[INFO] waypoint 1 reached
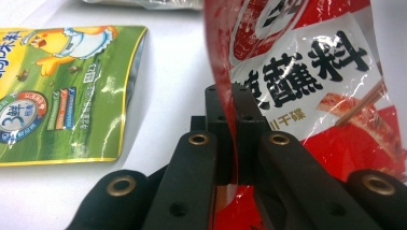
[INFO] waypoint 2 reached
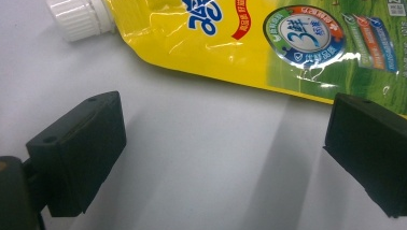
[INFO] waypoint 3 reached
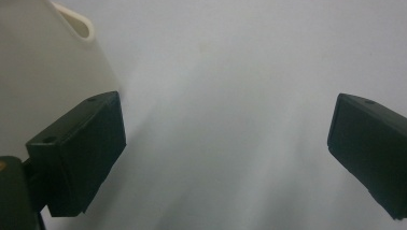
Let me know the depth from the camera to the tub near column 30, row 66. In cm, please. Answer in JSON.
{"value_cm": 9.5}

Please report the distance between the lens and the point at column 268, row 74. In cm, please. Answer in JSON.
{"value_cm": 15.6}

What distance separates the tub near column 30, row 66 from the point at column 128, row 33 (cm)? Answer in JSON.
{"value_cm": 11.1}

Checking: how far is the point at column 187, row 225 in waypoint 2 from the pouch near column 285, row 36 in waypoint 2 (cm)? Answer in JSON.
{"value_cm": 9.8}

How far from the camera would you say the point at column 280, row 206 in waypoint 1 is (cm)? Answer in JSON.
{"value_cm": 6.7}

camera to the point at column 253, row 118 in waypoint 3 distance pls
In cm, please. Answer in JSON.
{"value_cm": 13.9}

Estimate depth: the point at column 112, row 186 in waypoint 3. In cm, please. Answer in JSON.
{"value_cm": 12.7}

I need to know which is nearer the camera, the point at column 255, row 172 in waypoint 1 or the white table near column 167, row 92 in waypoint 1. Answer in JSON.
{"value": "point at column 255, row 172 in waypoint 1"}

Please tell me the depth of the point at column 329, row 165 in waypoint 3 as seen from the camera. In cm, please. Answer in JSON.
{"value_cm": 12.0}

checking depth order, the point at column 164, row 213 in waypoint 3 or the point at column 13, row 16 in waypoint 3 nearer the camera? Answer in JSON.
{"value": "point at column 13, row 16 in waypoint 3"}

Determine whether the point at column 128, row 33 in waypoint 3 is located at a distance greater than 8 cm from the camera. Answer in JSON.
{"value": true}

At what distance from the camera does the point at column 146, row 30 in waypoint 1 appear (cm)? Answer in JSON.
{"value_cm": 23.3}

